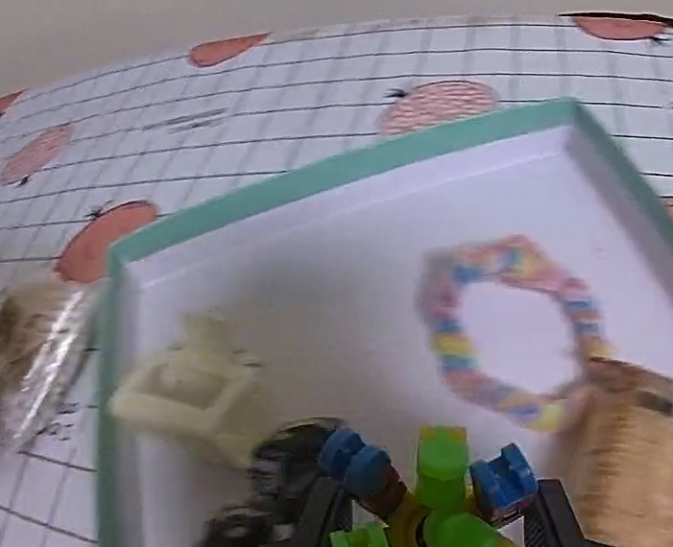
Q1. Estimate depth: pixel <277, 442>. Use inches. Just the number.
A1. 7.0

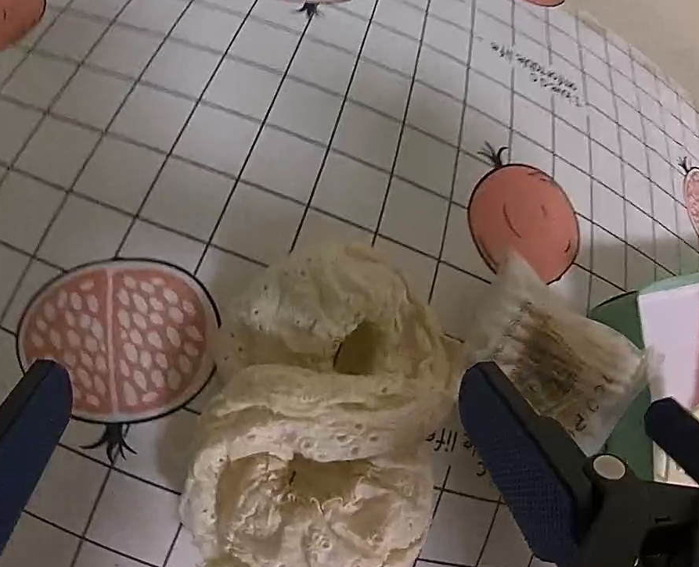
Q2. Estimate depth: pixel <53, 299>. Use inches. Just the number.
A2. 5.8

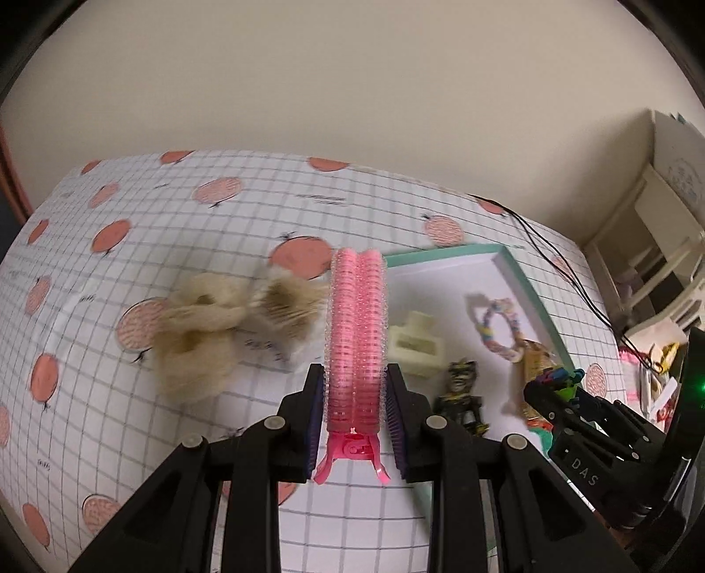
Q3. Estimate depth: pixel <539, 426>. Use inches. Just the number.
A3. 8.0

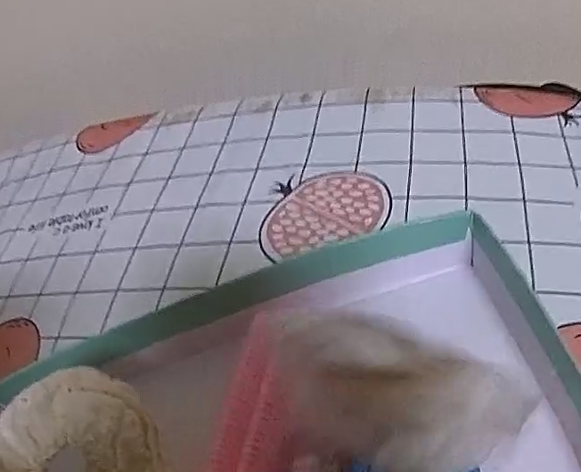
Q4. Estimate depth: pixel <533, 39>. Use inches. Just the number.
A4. 13.8

